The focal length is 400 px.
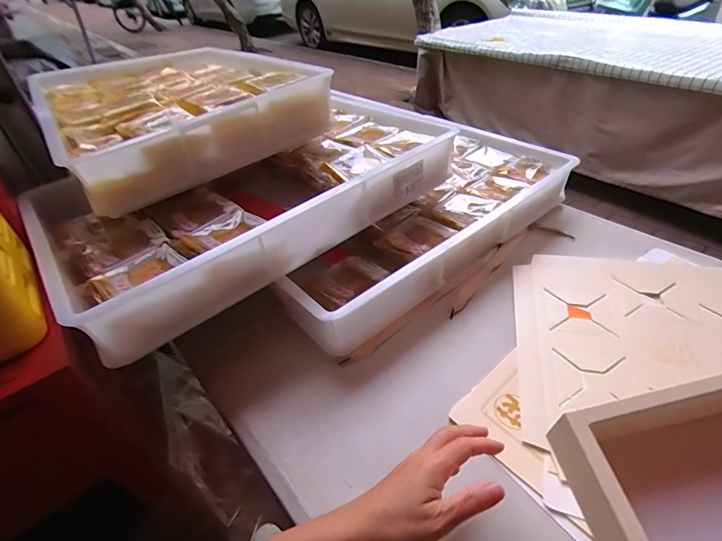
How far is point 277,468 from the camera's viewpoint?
44.7 centimetres

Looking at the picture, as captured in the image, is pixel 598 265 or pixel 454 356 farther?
pixel 598 265

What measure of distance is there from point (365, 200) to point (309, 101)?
191 millimetres

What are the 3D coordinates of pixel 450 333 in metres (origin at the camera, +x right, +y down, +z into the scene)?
(0.129, 0.091, 0.574)

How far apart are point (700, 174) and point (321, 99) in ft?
6.750

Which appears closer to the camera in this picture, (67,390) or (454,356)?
(67,390)

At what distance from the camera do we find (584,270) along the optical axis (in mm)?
651

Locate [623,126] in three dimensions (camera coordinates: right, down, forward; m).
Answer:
(1.345, -0.735, 2.042)

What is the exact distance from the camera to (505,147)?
2.978 feet

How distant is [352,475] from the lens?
44.7 centimetres

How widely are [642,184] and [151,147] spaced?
2.356 meters

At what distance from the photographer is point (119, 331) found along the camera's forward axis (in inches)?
16.73

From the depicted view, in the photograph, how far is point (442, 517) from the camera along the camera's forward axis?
0.965ft

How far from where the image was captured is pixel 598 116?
2.121 meters

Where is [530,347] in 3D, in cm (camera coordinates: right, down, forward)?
(22.9, 10.4, 53.8)

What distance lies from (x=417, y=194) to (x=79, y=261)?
1.662 feet

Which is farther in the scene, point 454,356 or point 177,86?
point 177,86

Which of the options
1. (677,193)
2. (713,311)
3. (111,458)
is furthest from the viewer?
(677,193)

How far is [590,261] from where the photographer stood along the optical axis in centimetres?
67.3

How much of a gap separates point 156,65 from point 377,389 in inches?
47.22

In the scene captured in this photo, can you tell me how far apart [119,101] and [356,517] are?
75.5 centimetres

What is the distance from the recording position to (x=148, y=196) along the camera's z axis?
575 mm

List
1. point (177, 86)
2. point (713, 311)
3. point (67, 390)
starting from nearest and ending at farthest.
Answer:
point (67, 390), point (713, 311), point (177, 86)
